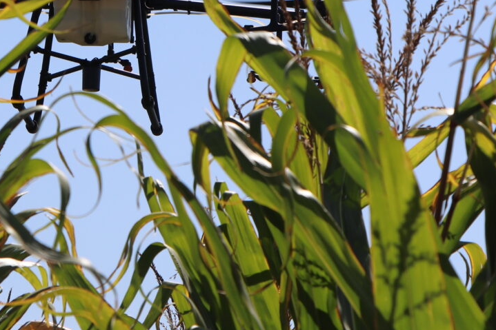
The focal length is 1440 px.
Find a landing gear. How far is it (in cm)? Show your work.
Pixel: (94, 67)
Edges: (15, 81), (150, 56)
Span in pixels = √((150 − 15)² + (81 − 56)²) = 137 px
Real span ≈ 47.4 cm
Depth = focal length × real span / span in pixels = 1440 × 47.4 / 137 = 498.2 cm
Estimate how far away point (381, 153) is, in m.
1.808
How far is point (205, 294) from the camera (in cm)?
193.5
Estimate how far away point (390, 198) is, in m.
1.807
